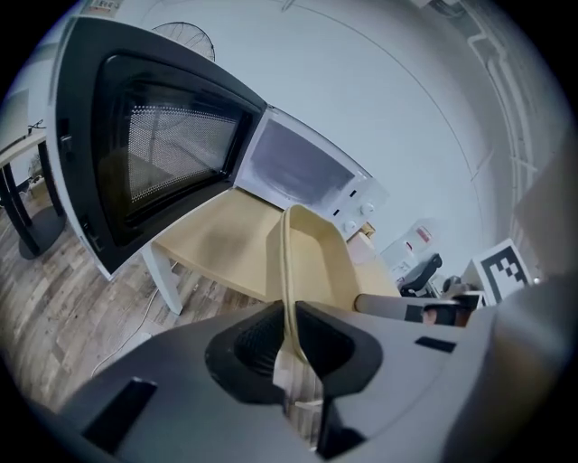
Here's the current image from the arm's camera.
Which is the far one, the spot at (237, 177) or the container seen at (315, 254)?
The spot at (237, 177)
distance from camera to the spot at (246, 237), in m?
Approx. 0.304m
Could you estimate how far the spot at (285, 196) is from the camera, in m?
Approx. 0.441m
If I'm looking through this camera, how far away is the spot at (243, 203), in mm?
Approx. 383mm
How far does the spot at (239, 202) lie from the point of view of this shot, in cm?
Approx. 38.1cm
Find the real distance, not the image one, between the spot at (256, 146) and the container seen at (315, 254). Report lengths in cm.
Approx. 33.8cm
